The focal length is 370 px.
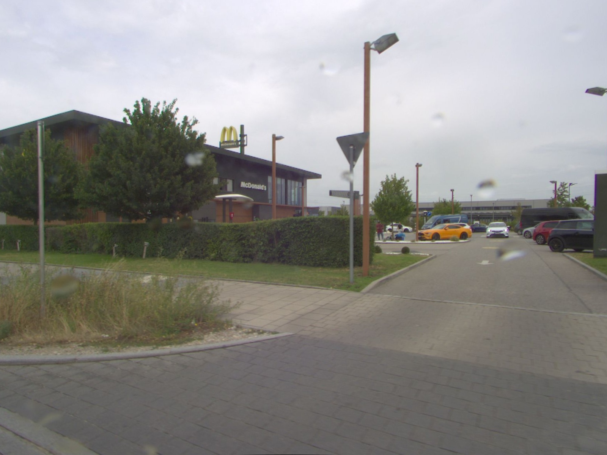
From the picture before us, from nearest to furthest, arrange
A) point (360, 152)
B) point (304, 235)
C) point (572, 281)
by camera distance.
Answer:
point (360, 152) < point (572, 281) < point (304, 235)

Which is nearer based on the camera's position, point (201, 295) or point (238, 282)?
point (201, 295)

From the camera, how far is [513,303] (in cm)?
669

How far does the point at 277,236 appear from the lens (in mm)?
12763

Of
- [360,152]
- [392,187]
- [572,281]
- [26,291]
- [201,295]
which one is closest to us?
[201,295]

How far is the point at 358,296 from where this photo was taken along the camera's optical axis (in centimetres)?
729

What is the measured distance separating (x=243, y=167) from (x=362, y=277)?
38.1 meters

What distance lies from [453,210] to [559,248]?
3799 cm

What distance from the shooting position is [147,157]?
45.3 ft

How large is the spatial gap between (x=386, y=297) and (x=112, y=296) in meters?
4.84

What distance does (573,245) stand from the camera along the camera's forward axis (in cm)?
1678

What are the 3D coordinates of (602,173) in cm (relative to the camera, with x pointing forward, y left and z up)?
(1352, -1036, 179)

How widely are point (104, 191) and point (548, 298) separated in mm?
14319

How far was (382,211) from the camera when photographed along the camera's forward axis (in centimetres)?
2969

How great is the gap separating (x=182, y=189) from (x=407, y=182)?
19466 millimetres

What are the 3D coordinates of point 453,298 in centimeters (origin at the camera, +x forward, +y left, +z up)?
(705, -279, -128)

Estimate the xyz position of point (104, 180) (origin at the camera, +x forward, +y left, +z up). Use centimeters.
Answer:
(1423, 778, 176)

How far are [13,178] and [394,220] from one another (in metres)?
25.0

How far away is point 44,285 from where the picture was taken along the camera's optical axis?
17.4 feet

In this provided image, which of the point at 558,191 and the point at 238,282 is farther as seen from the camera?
the point at 558,191

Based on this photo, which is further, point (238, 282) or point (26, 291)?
point (238, 282)

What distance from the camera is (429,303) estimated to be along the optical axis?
6.72m

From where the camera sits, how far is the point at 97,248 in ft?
56.6
